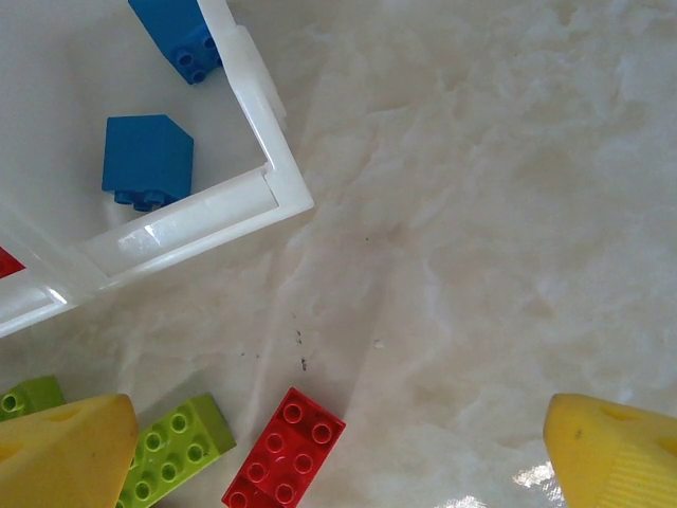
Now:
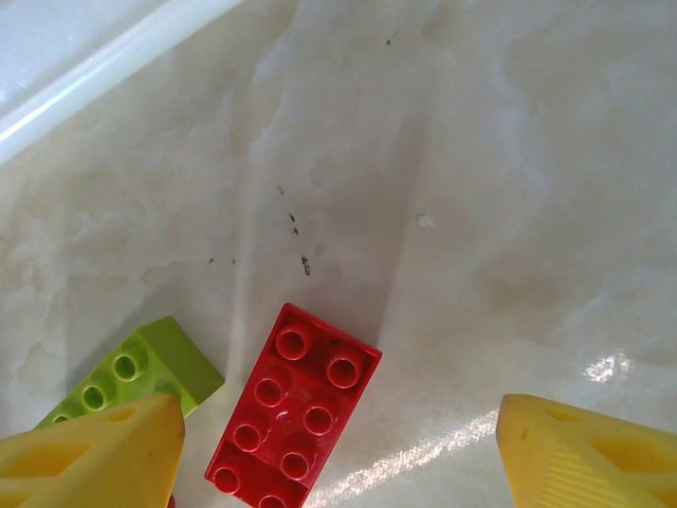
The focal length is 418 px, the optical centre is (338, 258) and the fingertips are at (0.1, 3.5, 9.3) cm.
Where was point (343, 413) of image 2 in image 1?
[319, 460]
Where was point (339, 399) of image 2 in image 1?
[317, 451]
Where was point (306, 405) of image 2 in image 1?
[296, 453]
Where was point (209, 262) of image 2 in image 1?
[241, 355]
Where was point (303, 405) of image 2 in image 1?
[294, 453]
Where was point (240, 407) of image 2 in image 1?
[254, 452]
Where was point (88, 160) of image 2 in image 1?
[171, 279]
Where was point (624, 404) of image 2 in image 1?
[492, 471]
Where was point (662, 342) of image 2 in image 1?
[512, 432]
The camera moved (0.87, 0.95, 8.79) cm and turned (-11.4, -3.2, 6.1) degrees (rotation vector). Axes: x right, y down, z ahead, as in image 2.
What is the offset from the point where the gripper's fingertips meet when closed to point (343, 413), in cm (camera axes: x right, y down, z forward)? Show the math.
Match in image 1: (319, 460)
Lens distortion: small
Corrected for the turn = (319, 460) rotated by (11.4, 3.2, -6.1) degrees = (359, 365)
Parallax in y = 365 - 413 = -48 px
Pixels from centre = 365 - 258 = 107 px
Depth = (focal length · move down - pixels from centre · move ahead) / parallax = (418 · 0.95 - 107 · 8.79) / (-48) = (397.1 - 940.53) / (-48) = -543.43 / (-48) = 11.3 cm
Right of the camera = (x - centre x) · depth / focal length = (343 - 338) · 11.3 / 418 = 0.1 cm
Down from the camera = (y - centre y) · depth / focal length = (413 - 258) · 11.3 / 418 = 4.2 cm
From the fingertips = (right, down, depth) - fingertips = (0.1, 4.2, 11.3) - (0.1, 3.5, 9.3) = (0.0, 0.7, 2.0) cm
Between the fingers? maybe
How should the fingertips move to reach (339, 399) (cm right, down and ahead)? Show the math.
Match in image 1: (317, 451)
Lens distortion: small
Corrected for the turn = (317, 451) rotated by (11.4, 3.2, -6.1) degrees = (356, 357)
Parallax in y = 357 - 399 = -42 px
Pixels from centre = 357 - 258 = 99 px
Depth = (focal length · move down - pixels from centre · move ahead) / parallax = (418 · 0.95 - 99 · 8.79) / (-42) = (397.1 - 870.21) / (-42) = -473.11 / (-42) = 11.3 cm
Right of the camera = (x - centre x) · depth / focal length = (339 - 338) · 11.3 / 418 = 0.0 cm
Down from the camera = (y - centre y) · depth / focal length = (399 - 258) · 11.3 / 418 = 3.8 cm
From the fingertips = (right, down, depth) - fingertips = (0.0, 3.8, 11.3) - (0.1, 3.5, 9.3) = (-0.1, 0.3, 2.0) cm
Between the fingers? no
